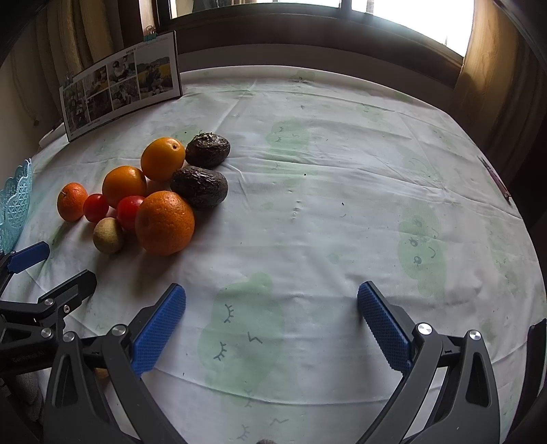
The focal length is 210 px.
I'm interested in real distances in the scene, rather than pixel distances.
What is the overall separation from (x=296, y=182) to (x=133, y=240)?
134 mm

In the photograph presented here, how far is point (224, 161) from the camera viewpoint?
0.595 ft

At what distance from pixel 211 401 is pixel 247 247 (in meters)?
0.095

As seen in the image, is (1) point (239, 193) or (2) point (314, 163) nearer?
(1) point (239, 193)

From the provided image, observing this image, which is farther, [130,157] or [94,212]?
[130,157]

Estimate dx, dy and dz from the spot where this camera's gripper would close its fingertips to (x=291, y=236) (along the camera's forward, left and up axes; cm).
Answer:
(0.4, -1.1, 3.0)

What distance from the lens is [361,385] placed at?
78 millimetres

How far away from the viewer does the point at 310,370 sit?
0.086m

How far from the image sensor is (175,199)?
11.3cm

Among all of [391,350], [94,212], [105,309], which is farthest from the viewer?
[94,212]

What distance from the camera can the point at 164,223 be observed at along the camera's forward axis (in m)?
0.106

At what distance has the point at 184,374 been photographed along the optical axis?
0.277ft

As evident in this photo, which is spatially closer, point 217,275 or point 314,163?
point 217,275

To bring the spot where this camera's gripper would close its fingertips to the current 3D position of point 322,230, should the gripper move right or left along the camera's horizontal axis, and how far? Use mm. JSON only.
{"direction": "right", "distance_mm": 32}

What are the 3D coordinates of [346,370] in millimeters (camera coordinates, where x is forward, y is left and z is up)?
(85, -38, -74)

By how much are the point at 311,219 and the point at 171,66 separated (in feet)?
1.223

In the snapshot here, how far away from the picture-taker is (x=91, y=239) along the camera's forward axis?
0.132 meters

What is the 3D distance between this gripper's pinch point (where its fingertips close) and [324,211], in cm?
6.0

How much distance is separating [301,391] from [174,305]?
7.8 centimetres

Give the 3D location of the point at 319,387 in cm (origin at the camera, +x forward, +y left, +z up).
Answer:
(8.0, -2.4, -8.1)

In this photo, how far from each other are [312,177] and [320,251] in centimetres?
6.9

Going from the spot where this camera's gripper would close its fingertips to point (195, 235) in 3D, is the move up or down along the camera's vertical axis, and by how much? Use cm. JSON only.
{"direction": "up", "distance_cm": 3.0}

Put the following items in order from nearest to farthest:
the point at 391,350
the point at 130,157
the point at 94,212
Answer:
1. the point at 391,350
2. the point at 94,212
3. the point at 130,157

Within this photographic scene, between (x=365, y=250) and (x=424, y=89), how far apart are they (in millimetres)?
760

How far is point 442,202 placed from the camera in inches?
6.00

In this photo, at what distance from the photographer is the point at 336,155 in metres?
0.186

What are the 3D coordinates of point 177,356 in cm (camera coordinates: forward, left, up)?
(9.1, 5.2, -7.2)
